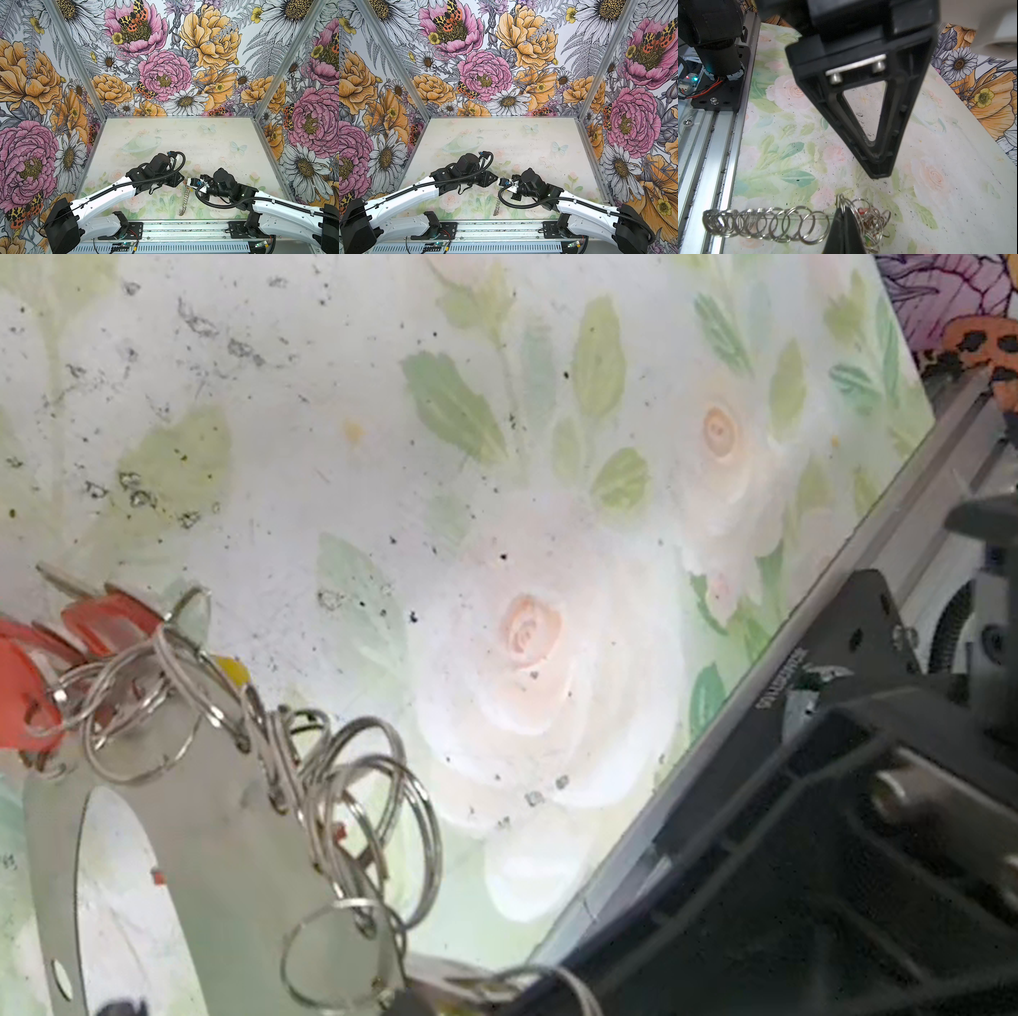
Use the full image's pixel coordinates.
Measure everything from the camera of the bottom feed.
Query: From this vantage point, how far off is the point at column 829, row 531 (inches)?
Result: 20
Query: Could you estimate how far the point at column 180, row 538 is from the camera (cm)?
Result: 25
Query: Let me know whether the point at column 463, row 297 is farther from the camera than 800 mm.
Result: No
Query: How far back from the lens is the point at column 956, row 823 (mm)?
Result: 148
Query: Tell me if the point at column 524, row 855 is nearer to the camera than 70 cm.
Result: Yes
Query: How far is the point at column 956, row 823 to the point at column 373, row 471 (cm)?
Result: 20
